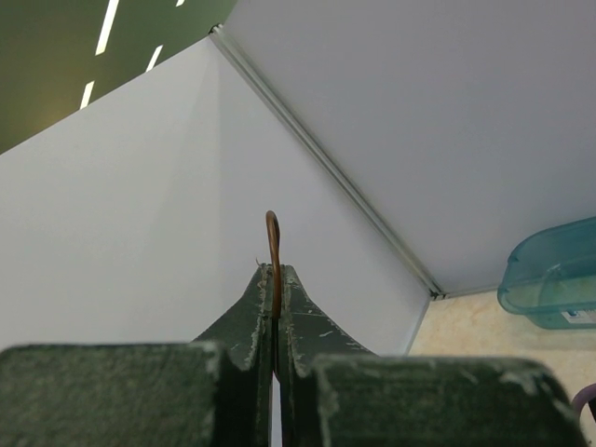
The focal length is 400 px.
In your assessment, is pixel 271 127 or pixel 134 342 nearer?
pixel 134 342

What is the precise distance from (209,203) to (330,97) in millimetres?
390

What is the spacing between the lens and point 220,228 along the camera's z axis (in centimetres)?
88.5

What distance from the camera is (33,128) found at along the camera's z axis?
3.06 m

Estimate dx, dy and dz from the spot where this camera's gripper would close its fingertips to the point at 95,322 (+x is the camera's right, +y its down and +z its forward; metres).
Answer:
(-0.356, 0.159, 0.550)

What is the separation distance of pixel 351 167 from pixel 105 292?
2.222ft

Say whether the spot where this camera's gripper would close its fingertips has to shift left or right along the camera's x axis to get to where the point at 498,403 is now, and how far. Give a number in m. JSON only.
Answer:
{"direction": "right", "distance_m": 0.024}

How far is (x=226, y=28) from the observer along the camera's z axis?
100.2 centimetres

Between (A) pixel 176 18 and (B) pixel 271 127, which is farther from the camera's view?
(A) pixel 176 18

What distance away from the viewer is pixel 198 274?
0.83 metres

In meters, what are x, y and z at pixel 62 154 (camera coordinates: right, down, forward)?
(-0.449, -0.133, 0.740)

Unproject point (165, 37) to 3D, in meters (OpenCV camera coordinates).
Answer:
(-1.157, -1.617, 3.423)

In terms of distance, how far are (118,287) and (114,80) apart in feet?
10.62

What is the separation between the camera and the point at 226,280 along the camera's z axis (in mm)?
860

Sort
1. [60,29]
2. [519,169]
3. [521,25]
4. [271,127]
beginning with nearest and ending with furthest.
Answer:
[521,25] → [519,169] → [271,127] → [60,29]

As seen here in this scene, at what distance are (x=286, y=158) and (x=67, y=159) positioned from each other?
1.665ft

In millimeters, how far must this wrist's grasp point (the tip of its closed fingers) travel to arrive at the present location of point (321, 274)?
866

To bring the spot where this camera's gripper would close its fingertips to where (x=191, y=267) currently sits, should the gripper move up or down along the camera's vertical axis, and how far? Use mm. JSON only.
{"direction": "down", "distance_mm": 72}

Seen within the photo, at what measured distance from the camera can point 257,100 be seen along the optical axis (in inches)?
40.82

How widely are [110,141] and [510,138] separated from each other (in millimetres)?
811

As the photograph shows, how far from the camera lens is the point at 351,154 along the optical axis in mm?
1060

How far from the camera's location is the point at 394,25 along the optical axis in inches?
31.56

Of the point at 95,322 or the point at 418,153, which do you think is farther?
the point at 418,153

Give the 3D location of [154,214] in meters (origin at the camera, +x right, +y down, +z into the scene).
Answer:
(-0.296, -0.018, 0.810)

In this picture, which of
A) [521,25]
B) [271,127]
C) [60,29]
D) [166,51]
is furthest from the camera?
[166,51]

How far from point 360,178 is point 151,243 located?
0.57 meters

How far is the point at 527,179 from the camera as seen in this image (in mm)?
868
